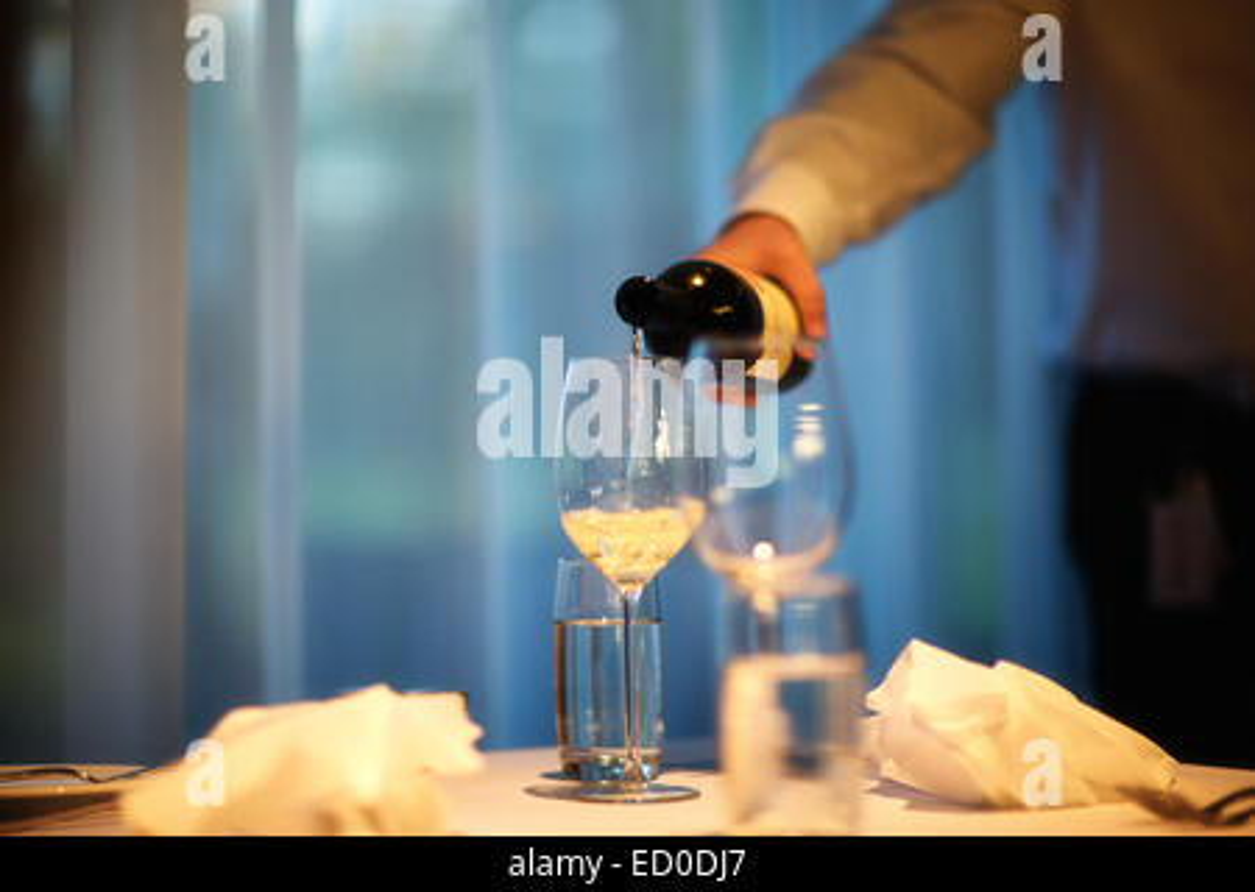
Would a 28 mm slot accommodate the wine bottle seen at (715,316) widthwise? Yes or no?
no
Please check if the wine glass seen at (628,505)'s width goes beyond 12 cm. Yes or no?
no
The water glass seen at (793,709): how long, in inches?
4.0
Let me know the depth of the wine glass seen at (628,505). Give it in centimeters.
103.7
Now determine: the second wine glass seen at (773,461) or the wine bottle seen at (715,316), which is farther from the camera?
wine bottle
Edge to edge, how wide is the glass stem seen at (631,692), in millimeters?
9
